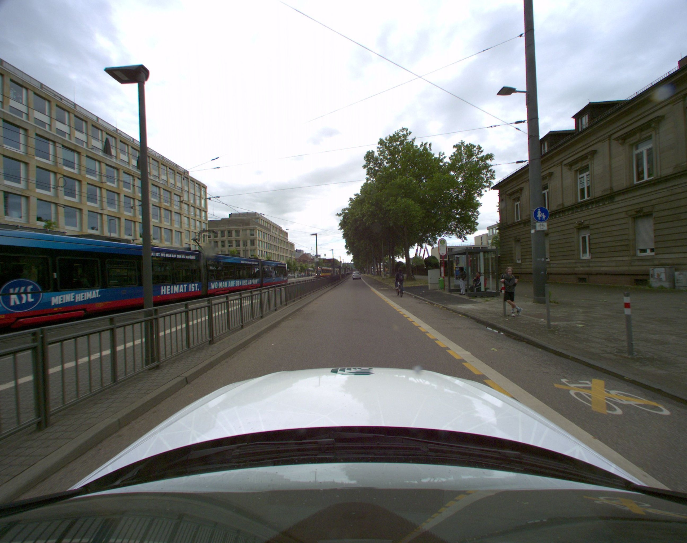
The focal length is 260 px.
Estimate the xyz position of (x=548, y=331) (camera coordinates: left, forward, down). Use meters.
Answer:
(-4.83, 6.20, 1.45)

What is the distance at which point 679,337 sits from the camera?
5256 millimetres

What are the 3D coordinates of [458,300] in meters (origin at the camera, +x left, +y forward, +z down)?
(-5.43, 12.64, 1.45)

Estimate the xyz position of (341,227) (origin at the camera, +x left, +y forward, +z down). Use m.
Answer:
(1.00, 37.62, -6.14)

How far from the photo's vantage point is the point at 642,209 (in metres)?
13.4

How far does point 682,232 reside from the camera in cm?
1181

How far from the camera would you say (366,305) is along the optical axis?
12.3 m

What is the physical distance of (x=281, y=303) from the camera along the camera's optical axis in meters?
10.3

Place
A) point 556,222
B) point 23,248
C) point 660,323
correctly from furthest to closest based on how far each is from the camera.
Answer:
point 556,222, point 23,248, point 660,323

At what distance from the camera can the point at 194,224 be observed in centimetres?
7531

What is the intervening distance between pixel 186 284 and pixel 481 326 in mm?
16781

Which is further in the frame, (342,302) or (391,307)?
(342,302)

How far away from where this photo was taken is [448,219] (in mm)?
28856

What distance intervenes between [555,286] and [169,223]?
60.0 meters

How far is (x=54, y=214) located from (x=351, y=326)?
43.7 metres

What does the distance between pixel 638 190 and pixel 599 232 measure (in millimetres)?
2935

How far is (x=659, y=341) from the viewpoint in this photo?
5135 mm

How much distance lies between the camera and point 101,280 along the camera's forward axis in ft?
36.3

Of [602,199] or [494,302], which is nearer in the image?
[494,302]

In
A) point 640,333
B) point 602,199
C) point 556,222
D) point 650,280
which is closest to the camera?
point 640,333

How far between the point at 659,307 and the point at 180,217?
213 feet

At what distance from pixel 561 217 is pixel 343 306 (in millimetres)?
17991
